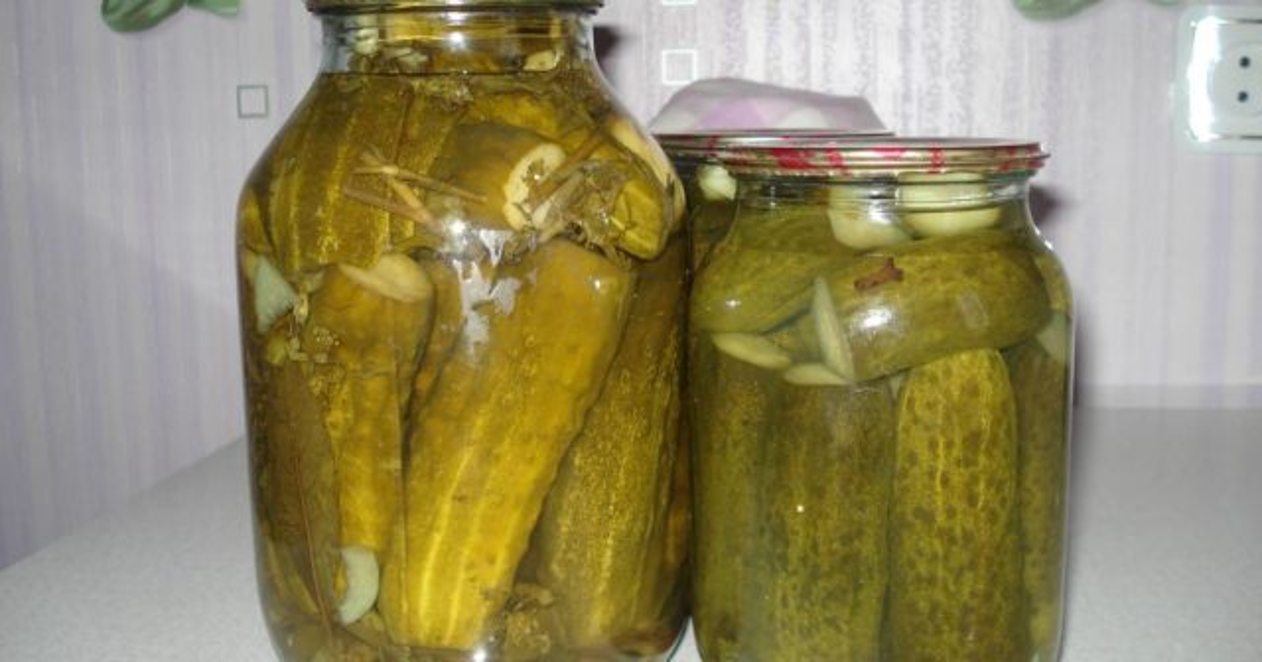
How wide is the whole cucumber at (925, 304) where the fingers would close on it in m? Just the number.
0.031

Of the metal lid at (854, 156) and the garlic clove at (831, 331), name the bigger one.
metal lid

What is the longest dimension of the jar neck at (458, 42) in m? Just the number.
0.072

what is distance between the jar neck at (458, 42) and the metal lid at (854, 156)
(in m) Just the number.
0.112

